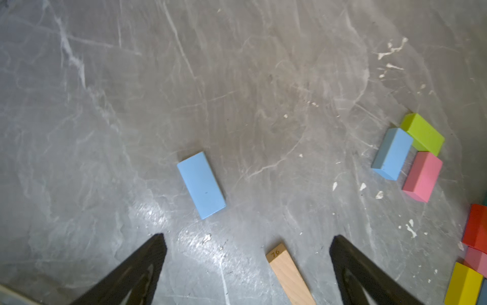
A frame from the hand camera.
How wide does the hand have to open to take the light blue block at (195, 169)?
A. 29 mm
B. 10 mm
C. 6 mm
D. 17 mm
A
Find the real distance, not the image one, between the green block at (428, 141) and the pink block at (421, 179).
A. 51 mm
B. 104 mm
A
The green block at (428, 141): how long?
A. 65 mm
B. 37 mm
A
Work out how long the light blue block at (195, 169) is.
A. 60 mm
B. 37 mm
A
